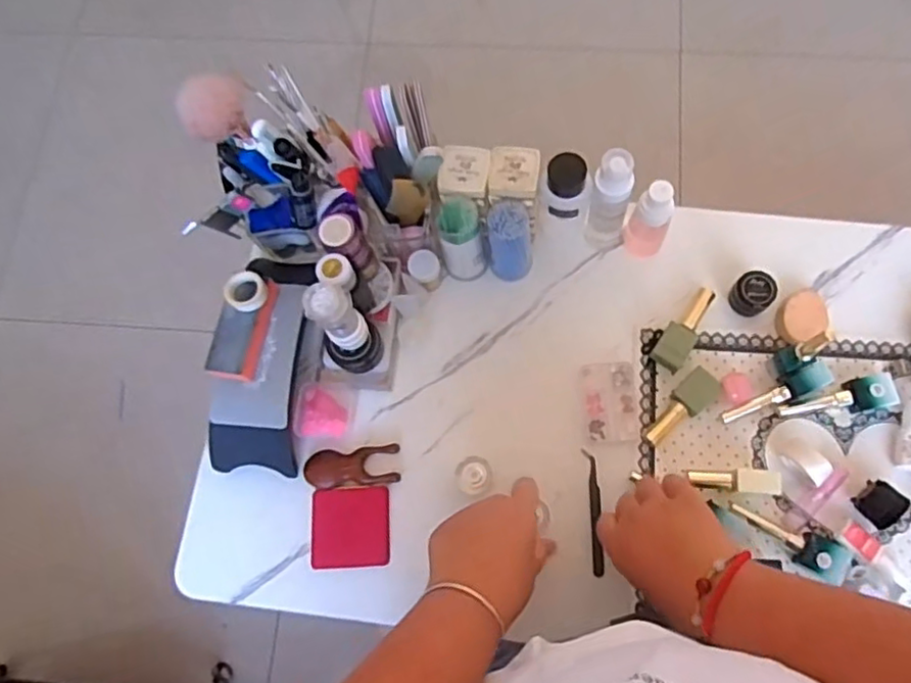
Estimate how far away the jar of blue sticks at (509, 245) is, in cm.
64.6
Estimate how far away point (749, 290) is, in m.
0.63
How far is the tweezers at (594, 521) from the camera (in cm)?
60.9
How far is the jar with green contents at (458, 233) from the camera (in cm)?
64.2
